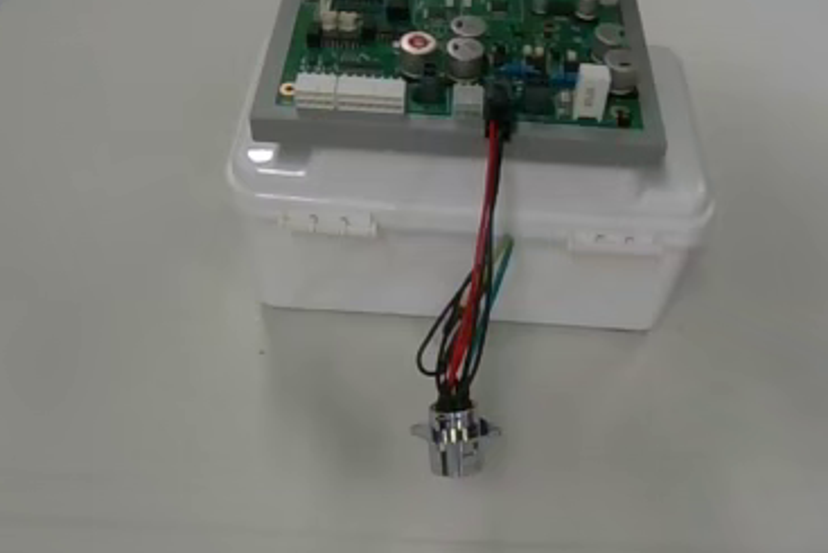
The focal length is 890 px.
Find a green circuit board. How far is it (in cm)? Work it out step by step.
Pixel: (535, 32)
Opposite edges: (294, 24), (630, 47)
Size in pixels = sqrt((630 - 294)^2 + (47 - 24)^2) = 337 px
Real size: about 17.2 cm
Distance = focal length * real size / size in pixels = 890 * 17.2 / 337 = 45.4 cm
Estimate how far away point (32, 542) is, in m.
0.418
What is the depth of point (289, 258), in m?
0.471
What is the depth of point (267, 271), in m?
0.482
